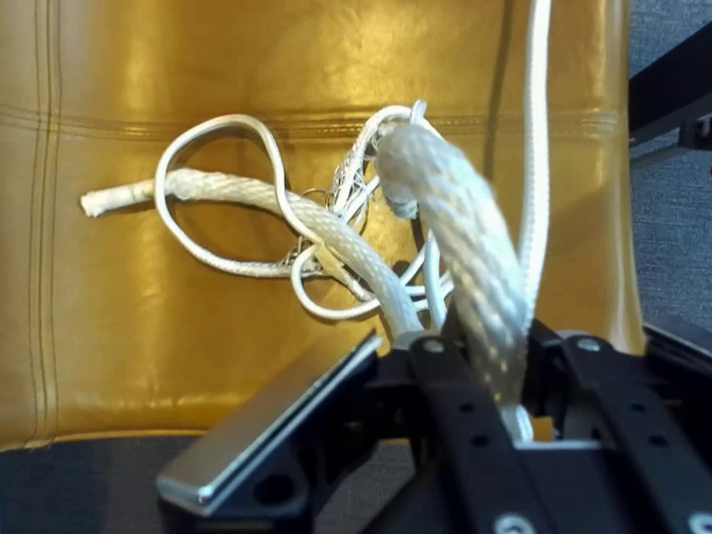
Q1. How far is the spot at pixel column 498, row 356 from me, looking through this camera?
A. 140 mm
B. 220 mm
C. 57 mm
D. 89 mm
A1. A

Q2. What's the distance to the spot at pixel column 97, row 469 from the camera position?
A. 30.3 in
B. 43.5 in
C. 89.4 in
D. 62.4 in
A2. B

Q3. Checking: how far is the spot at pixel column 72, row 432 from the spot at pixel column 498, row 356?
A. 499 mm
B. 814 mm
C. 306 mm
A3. C

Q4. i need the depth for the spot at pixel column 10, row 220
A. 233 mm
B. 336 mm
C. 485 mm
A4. B

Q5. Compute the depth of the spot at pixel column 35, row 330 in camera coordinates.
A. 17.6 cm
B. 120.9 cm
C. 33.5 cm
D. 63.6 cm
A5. C

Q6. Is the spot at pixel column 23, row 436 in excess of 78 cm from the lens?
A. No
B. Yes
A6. A

